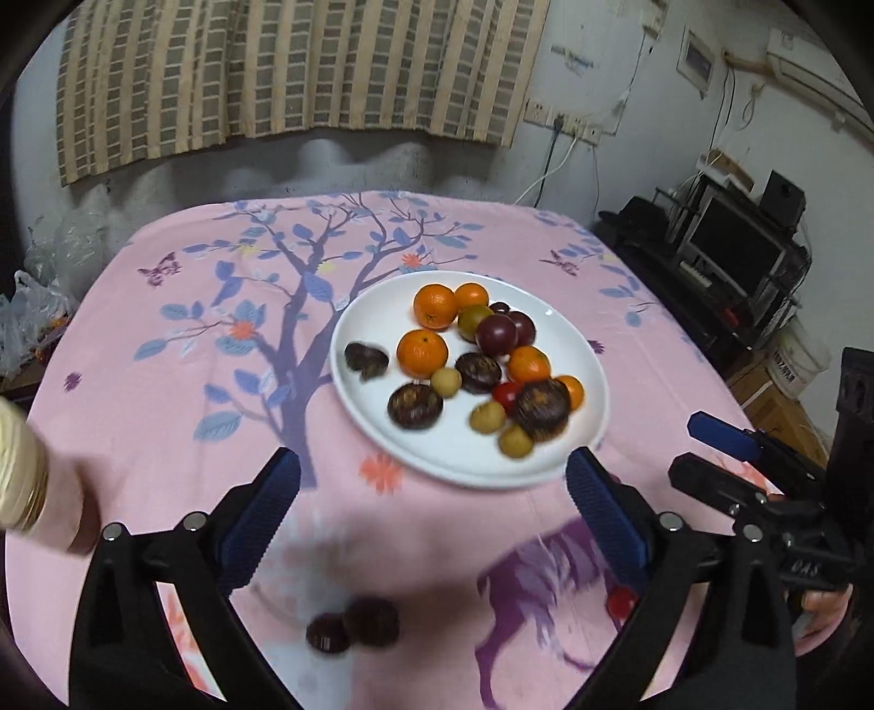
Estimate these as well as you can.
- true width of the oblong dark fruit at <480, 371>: 3.7 cm
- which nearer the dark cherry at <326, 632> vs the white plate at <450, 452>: The dark cherry
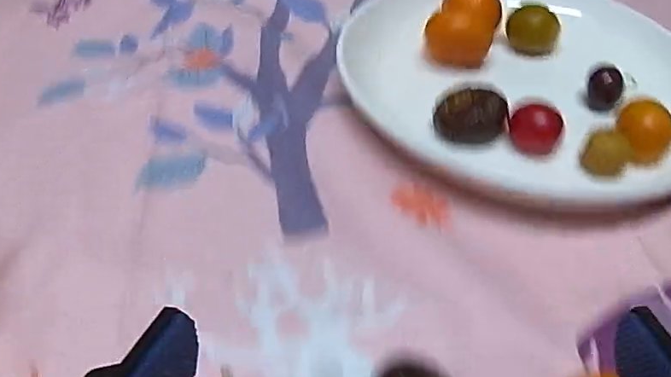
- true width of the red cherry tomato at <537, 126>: 3.0 cm
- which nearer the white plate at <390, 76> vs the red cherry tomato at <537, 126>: The red cherry tomato
